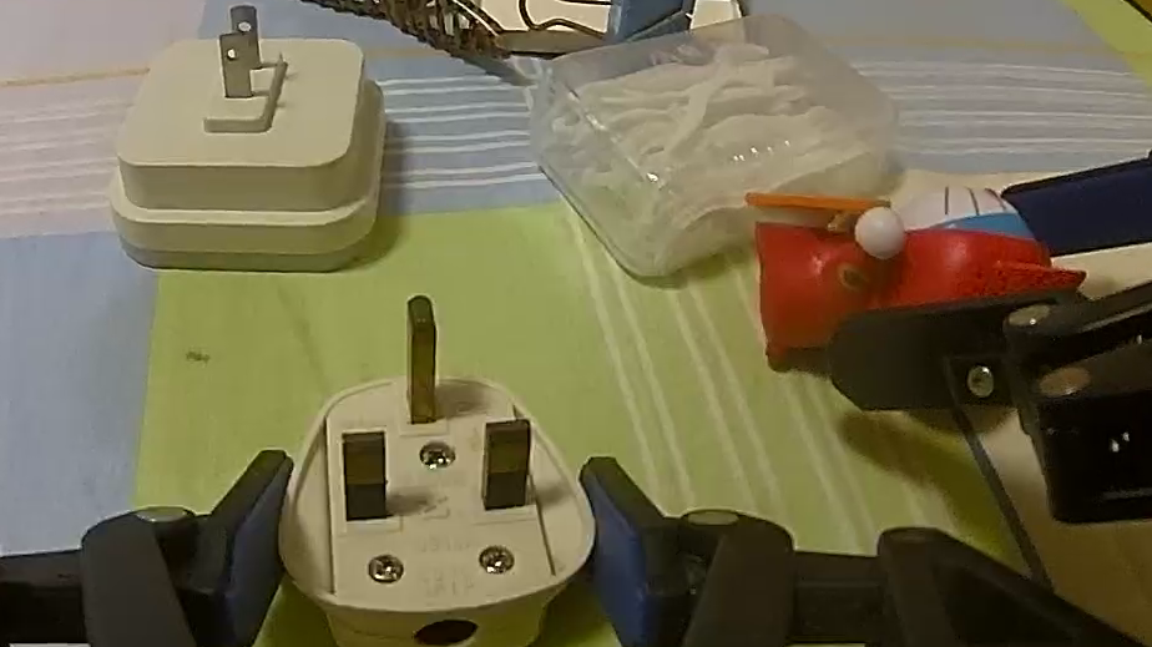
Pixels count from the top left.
A caption banner slides in from one edge of the photo. From which edge, top or bottom, must it come to cover the white three-pin plug before the blue binder clip?
Answer: bottom
Where should a highlight box go to cover the white two-pin adapter, right or left?
Answer: left
Looking through the camera, which side of the white three-pin plug does the white two-pin adapter sit on, right or left?
Answer: left
Suppose the white three-pin plug is to be moved into the blue binder clip's column of the photo. Is the needed shift toward the left?
Answer: no
In 'the blue binder clip is ___ the camera than the white three-pin plug', which phrase, closer to or farther from, would make the sentence wrong?
Answer: closer to
